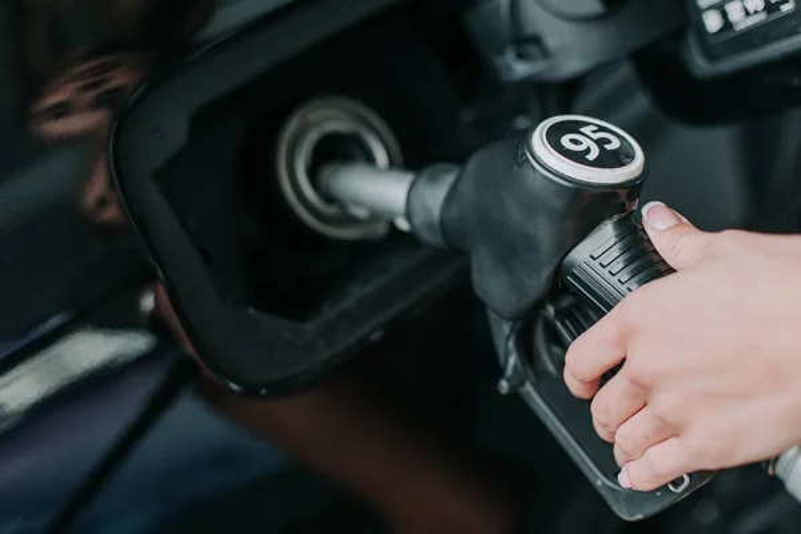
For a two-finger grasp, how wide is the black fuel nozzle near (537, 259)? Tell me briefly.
Close to 8.7 centimetres.
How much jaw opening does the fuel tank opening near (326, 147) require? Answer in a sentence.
I'd estimate 8.3 centimetres.
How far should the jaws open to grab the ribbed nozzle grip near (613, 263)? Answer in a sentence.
It's about 4.3 centimetres across.
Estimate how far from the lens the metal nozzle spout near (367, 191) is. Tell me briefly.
Depth: 79.8 centimetres.
